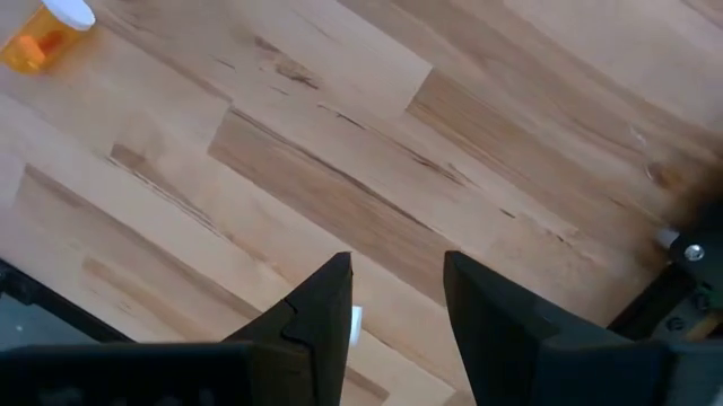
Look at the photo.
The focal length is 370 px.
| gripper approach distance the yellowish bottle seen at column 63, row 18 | 16 centimeters |
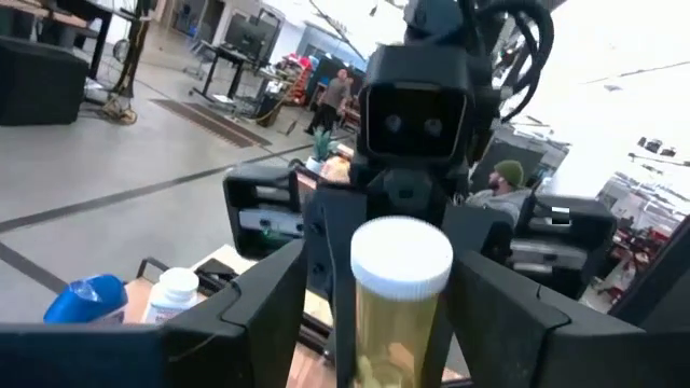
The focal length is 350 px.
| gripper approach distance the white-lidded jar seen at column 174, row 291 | 23 centimeters |
